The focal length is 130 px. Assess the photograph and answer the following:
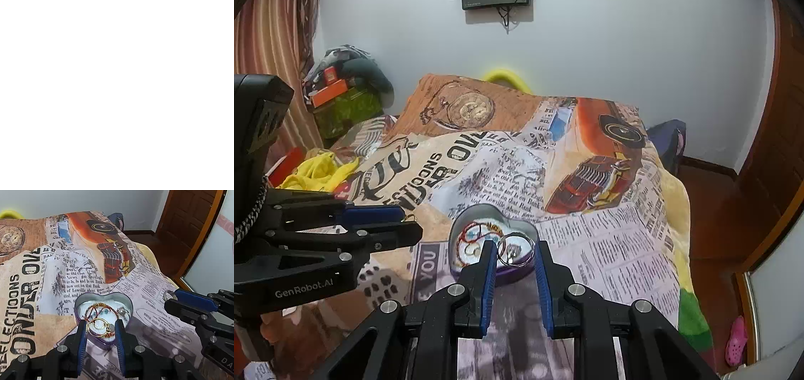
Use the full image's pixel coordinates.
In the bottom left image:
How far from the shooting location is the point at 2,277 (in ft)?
0.65

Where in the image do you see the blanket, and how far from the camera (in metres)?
[15,292], 0.201 metres

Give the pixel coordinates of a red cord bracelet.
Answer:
(99, 307)

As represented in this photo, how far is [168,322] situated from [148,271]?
16.8 centimetres

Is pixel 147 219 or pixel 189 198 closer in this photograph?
pixel 189 198

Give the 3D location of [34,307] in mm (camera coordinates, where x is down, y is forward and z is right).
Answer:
(36, 186, -135)

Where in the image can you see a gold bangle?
[98,325]

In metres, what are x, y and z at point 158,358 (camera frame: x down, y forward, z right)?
(0.044, 0.068, 0.026)

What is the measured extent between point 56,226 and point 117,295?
0.51m

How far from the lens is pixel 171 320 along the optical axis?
9.94 inches

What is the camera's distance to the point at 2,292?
0.19 m

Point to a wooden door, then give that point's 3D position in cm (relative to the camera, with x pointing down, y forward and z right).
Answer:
[194,205], at (-106.0, 130.8, 106.3)

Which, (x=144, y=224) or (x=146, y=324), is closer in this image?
(x=146, y=324)

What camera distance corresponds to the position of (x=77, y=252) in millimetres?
315

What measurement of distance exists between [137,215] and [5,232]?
5.664 ft

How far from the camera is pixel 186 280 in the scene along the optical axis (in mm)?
1210

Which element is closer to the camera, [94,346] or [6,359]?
[6,359]

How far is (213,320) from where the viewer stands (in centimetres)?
9.8

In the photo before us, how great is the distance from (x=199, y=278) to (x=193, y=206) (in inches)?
40.88

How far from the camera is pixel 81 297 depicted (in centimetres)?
21.9

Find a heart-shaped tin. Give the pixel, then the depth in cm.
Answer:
[124,297], 23.9 cm

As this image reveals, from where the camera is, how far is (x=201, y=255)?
0.99m
